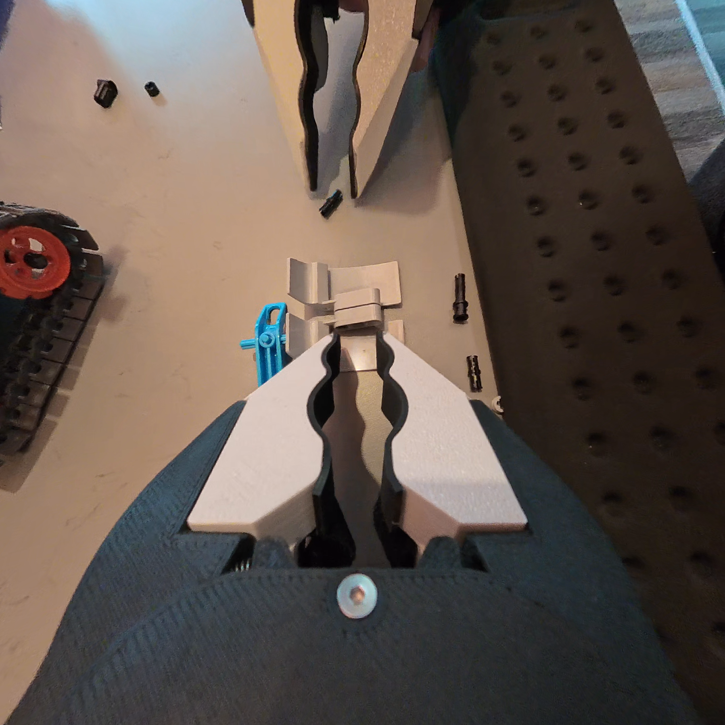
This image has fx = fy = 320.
### Is the black dimpled mat at (580, 276) located more distant from the camera compared to the beige table at (182, 193)?
no

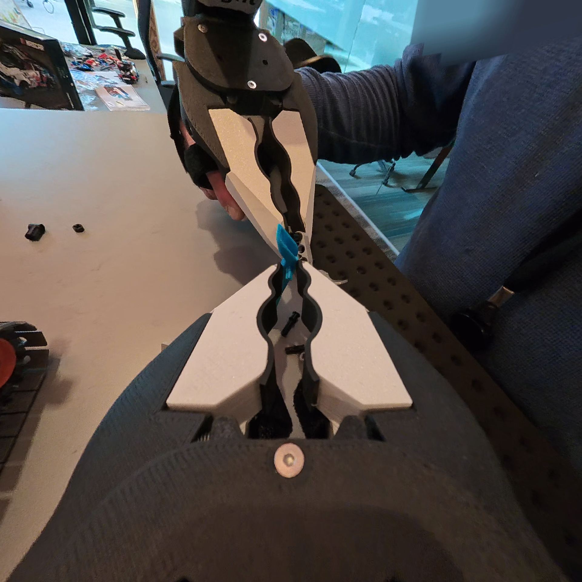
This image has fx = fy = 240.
### Is the loose black pins at (289, 324) located more distant from the camera compared to the dark box at (34, 72)?
no

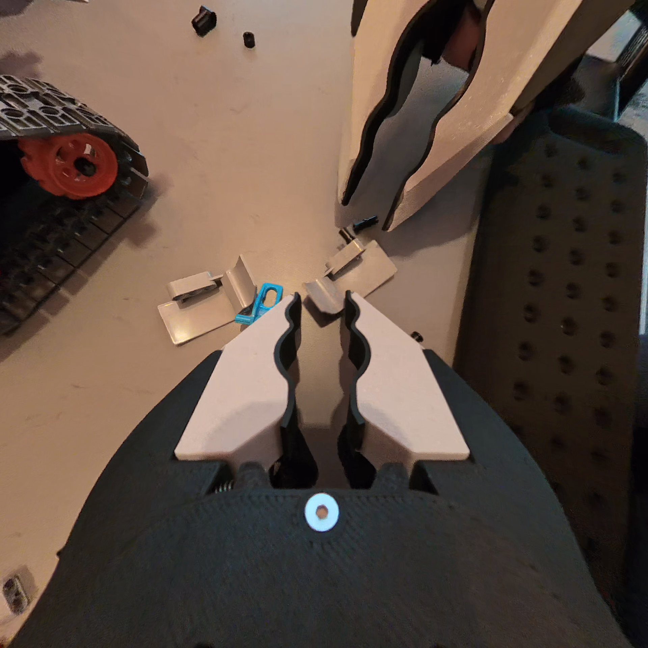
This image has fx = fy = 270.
### Is the pale desk at (245, 158) located more distant from the camera compared to the tracked vehicle model at (63, 168)?
yes

